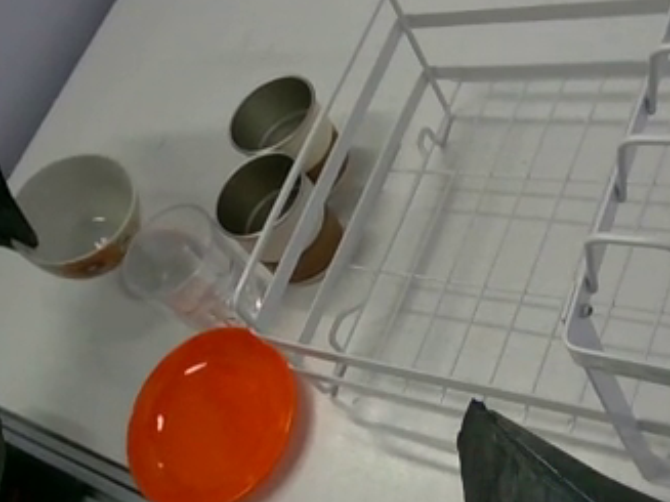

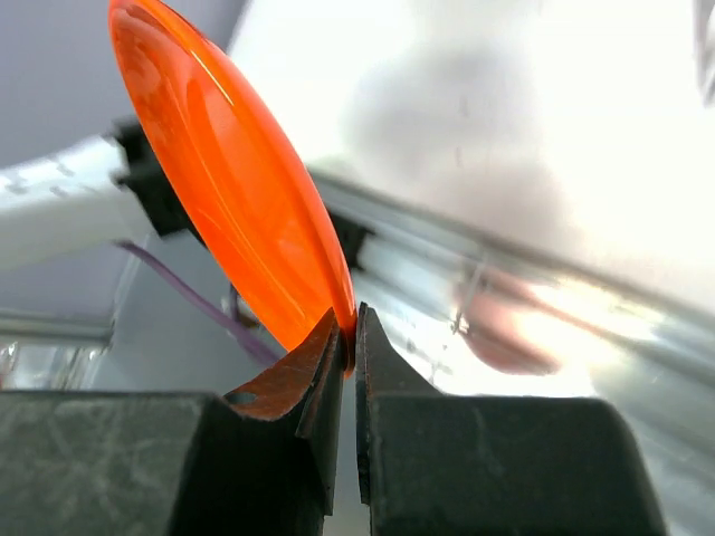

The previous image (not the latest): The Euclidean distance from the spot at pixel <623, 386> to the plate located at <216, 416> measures 0.29 meters.
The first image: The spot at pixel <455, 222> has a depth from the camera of 0.62 meters.
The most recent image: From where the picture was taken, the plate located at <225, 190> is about 0.17 meters away.
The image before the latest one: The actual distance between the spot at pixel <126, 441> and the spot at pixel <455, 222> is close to 0.32 meters.
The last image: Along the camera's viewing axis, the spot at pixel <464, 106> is 0.32 meters out.
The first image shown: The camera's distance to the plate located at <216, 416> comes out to 0.61 meters.
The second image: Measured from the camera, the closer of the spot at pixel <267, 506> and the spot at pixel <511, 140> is the spot at pixel <267, 506>.
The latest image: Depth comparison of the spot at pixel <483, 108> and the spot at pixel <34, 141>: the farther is the spot at pixel <34, 141>.
